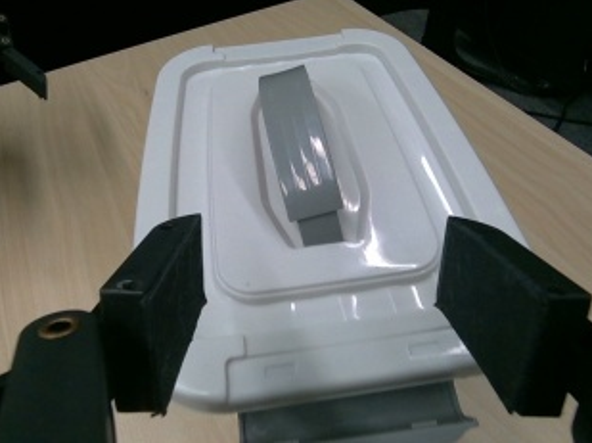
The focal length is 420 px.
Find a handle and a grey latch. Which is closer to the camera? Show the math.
Handle: pixel (303, 156), depth ~ 18.3 cm
Grey latch: pixel (359, 424), depth ~ 15.8 cm
Depths: 15.8 < 18.3
Closer: grey latch
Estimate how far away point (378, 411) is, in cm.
16.1
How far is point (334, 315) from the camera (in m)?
0.164
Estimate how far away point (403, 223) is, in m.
0.184
